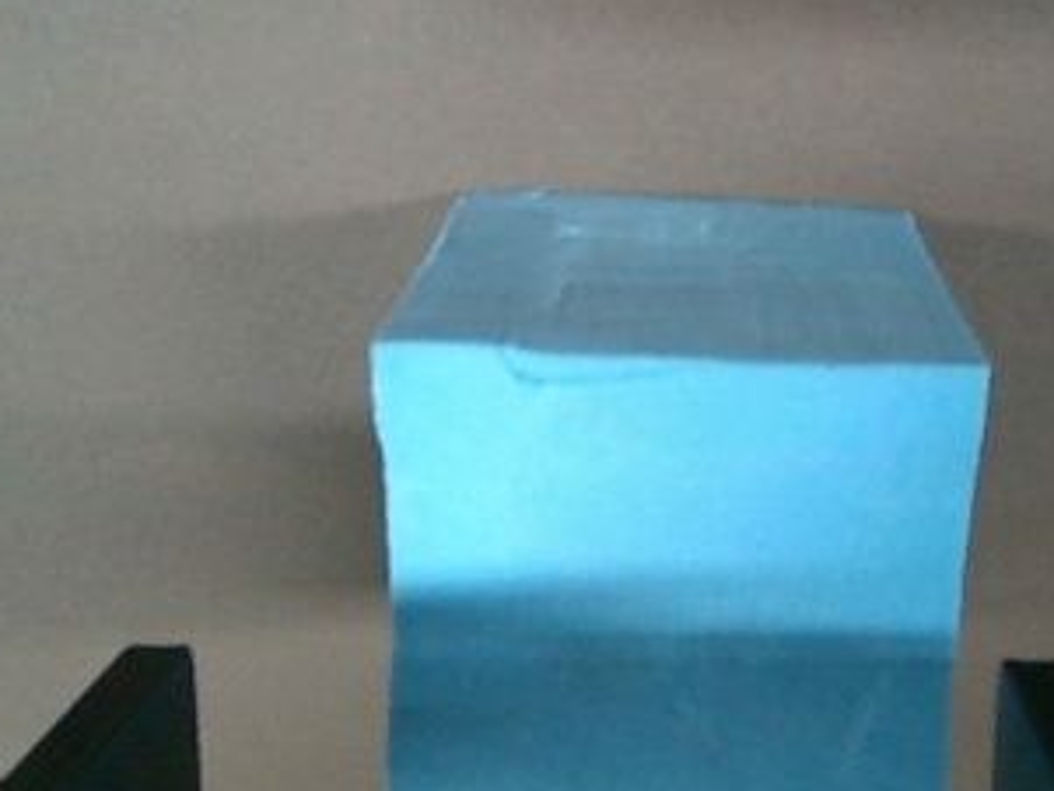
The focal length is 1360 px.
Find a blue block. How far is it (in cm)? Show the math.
Location: (684, 421)
Edges: (391, 517), (965, 539)
Apparent span = √((965 − 391)² + (539 − 517)²) = 574 px
True span ≈ 5.7 cm
Distance = focal length × true span / apparent span = 1360 × 5.7 / 574 = 13.5 cm
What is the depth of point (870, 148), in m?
0.187
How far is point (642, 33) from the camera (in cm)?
18.2
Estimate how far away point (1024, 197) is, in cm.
18.9
